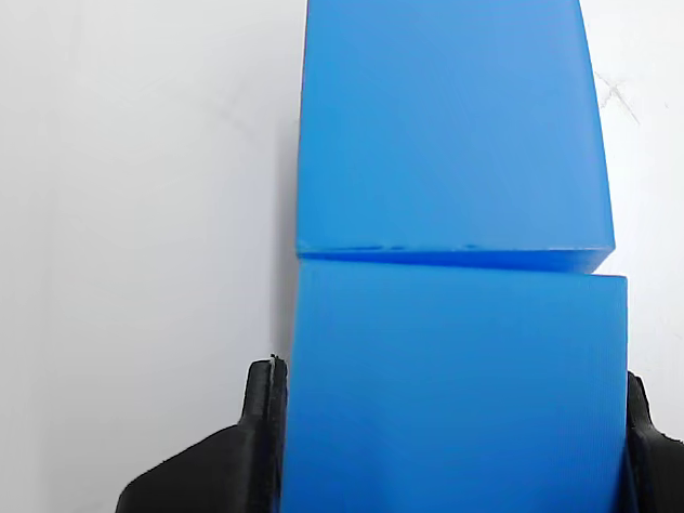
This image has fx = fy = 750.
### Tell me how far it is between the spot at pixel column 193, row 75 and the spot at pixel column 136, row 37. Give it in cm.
2 centimeters.

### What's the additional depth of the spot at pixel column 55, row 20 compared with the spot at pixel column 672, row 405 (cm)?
4 centimeters.

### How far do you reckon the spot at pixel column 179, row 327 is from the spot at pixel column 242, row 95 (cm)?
6 centimeters.

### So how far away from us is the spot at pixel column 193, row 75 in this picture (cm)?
17 centimeters.

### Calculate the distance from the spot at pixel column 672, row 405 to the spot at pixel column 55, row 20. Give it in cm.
18 centimeters.

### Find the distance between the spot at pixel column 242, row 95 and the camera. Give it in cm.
17 centimeters.

